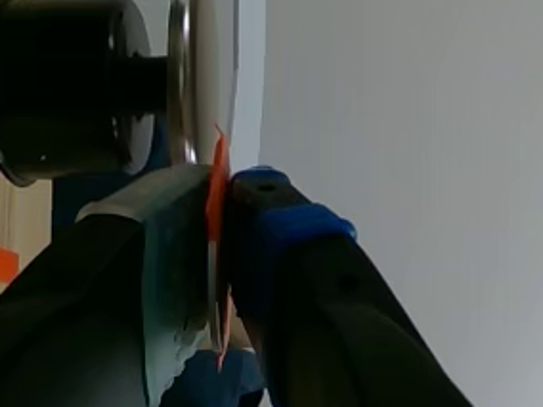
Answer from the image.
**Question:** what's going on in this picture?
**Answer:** a dark gripper is pinching a thin orange-red object beside a pale surface, with a black rounded thing and a shiny metal rim at the upper left.

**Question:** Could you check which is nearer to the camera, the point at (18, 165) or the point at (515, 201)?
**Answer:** The point at (18, 165)

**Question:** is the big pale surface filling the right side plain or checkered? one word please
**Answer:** plain

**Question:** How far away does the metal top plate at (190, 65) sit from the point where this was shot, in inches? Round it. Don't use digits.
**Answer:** Five inches

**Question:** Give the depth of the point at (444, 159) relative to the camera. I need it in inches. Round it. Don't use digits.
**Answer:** Forty-one inches

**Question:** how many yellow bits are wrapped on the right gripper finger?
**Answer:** the bits on that finger are blue, not yellow.

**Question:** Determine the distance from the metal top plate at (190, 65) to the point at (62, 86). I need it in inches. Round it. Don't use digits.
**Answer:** One inch

